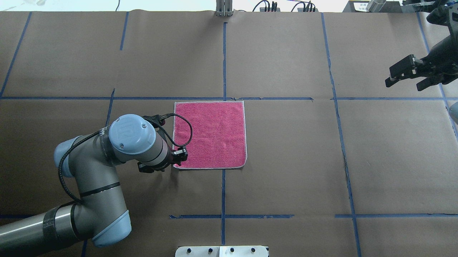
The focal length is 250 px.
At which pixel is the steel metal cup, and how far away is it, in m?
(374, 6), 1.077 m
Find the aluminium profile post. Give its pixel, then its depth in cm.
(224, 8), 99.2 cm
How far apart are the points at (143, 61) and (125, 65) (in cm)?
6.9
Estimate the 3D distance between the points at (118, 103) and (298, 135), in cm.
64.1
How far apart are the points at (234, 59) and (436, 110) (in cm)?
74.3
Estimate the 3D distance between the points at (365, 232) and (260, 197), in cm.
32.2
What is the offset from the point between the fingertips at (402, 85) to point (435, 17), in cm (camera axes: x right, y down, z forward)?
-1.6, -11.9, -12.2
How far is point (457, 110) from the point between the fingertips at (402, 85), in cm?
21.5
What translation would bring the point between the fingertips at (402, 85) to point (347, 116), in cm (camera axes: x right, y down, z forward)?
-2.8, 6.8, 23.6
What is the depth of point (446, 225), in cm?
75.6
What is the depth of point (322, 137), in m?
0.851
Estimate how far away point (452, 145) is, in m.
0.846
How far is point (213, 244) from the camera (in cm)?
72.8
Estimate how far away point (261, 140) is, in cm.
84.3
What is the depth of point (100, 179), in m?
0.481
